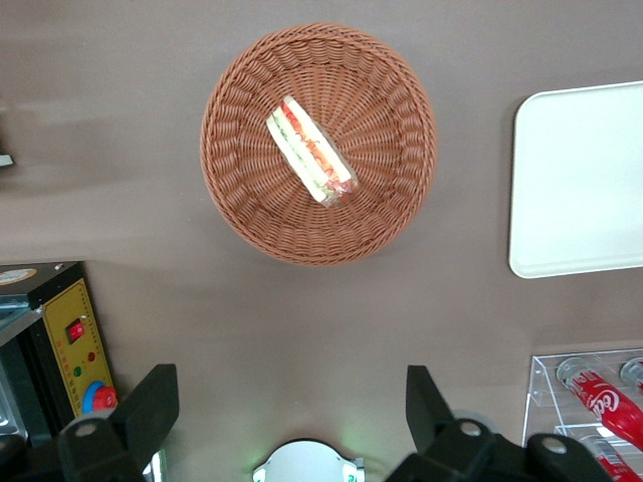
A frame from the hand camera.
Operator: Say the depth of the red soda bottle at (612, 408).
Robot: 0.551 m from the camera.
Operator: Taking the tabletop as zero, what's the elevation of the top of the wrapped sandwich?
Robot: It reaches 0.132 m.
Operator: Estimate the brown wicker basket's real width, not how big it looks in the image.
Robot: I'd put it at 0.289 m.
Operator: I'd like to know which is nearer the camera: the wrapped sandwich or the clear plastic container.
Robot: The wrapped sandwich.
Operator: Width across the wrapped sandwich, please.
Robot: It measures about 0.054 m.
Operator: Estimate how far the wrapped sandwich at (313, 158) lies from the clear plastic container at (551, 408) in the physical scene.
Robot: Somewhere around 0.608 m.
